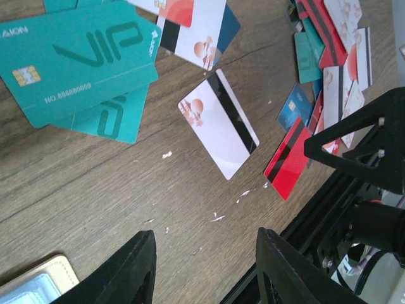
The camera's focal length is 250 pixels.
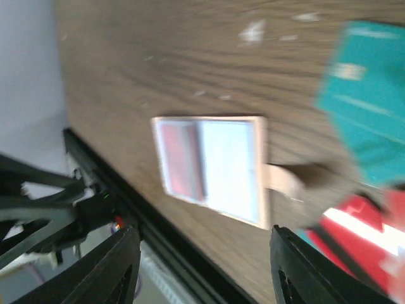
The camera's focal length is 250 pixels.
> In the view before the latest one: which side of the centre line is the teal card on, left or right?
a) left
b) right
a)
